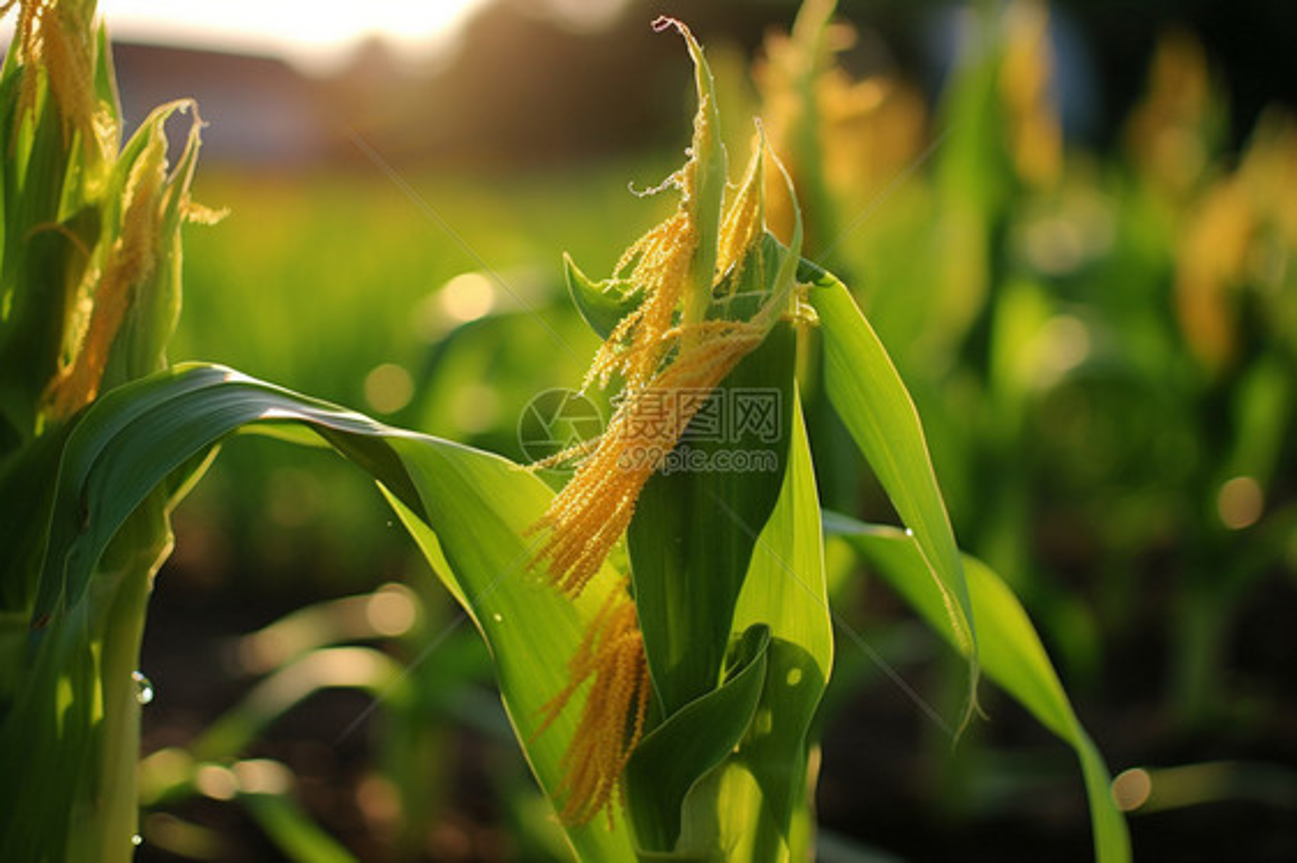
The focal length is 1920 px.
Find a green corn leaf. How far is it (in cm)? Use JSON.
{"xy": [891, 446], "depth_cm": 65.1}
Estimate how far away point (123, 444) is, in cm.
64.8
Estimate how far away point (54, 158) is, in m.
0.717
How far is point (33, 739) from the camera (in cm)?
68.2
